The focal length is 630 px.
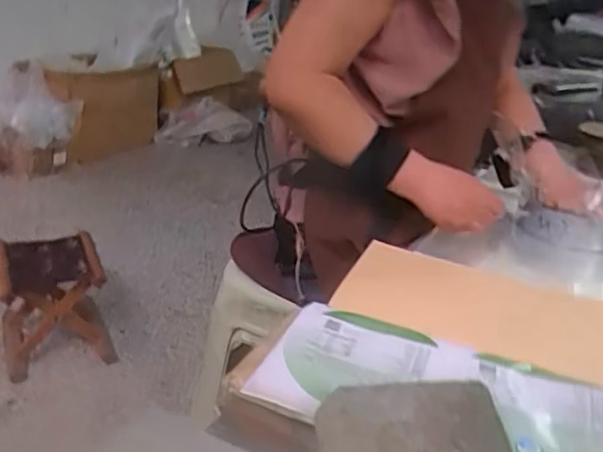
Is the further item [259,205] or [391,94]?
[259,205]

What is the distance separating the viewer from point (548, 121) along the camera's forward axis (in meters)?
1.415

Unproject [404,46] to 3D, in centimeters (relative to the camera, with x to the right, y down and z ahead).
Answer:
(13.3, -23.2, 82.0)

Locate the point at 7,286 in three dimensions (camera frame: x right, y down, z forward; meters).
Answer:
(-0.709, 0.145, 1.507)

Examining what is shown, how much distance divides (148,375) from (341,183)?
98.7 cm

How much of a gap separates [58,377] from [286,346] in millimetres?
1176

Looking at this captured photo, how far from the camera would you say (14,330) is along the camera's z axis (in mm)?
1687

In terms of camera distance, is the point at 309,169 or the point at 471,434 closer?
the point at 471,434

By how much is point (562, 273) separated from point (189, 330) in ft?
3.655

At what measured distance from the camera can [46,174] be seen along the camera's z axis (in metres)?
2.632

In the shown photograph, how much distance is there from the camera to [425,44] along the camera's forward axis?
80.9 cm

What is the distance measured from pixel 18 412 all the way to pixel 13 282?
0.333 meters

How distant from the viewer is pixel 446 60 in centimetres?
83.7

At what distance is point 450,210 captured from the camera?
850 mm

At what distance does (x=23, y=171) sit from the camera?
104.38 inches

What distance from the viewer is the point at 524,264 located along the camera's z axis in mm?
952

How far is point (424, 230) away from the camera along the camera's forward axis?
89.5cm

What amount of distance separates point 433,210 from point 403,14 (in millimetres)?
258

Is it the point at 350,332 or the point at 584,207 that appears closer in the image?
the point at 350,332

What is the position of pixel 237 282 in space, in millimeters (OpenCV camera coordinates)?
(-119, 106, 1173)

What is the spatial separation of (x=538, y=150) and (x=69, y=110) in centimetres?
209.3

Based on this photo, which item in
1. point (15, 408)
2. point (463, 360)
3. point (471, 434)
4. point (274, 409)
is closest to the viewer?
point (471, 434)

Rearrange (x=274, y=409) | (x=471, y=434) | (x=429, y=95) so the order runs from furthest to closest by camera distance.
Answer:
(x=429, y=95)
(x=274, y=409)
(x=471, y=434)
